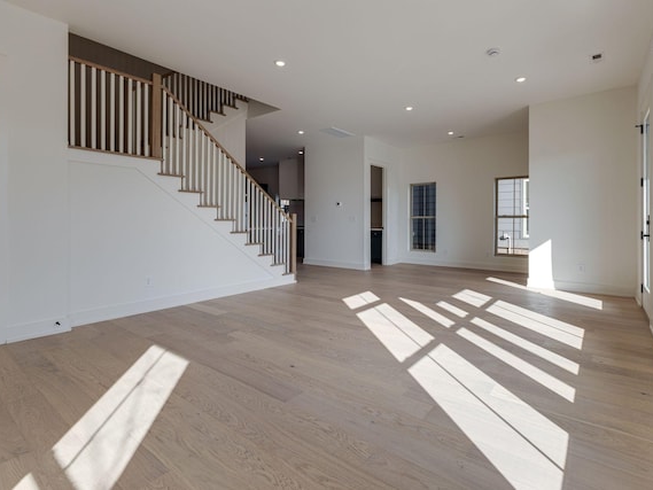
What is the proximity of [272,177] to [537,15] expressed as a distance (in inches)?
393

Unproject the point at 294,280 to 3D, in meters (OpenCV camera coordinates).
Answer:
(-0.55, 0.62, 6.30)

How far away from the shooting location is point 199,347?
3087 millimetres

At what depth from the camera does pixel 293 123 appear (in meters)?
7.01

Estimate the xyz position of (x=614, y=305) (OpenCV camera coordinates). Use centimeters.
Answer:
(364, 77, 447)

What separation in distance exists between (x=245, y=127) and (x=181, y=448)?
625 cm

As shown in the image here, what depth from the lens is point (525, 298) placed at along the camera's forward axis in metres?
4.91

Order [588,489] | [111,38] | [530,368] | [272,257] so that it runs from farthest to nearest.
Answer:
[272,257], [111,38], [530,368], [588,489]

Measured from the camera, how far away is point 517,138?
7466 millimetres

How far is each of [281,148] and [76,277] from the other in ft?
21.4

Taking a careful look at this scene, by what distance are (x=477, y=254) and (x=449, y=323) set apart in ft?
15.9

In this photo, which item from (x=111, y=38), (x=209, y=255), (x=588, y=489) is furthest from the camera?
(x=209, y=255)

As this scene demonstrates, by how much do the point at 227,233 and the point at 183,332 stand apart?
197 centimetres

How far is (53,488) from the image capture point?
1468 mm

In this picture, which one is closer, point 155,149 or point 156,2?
point 156,2

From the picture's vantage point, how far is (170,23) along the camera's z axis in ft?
11.6

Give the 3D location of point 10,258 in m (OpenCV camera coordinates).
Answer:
(-2.77, 0.12, 3.27)

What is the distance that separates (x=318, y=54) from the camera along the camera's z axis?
4142 mm

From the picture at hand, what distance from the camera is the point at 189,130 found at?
4.88 meters

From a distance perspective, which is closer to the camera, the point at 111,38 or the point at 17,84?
the point at 17,84

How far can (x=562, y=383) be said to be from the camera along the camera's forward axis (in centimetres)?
230

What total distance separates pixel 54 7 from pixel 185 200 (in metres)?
2.15

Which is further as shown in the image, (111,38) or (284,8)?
(111,38)
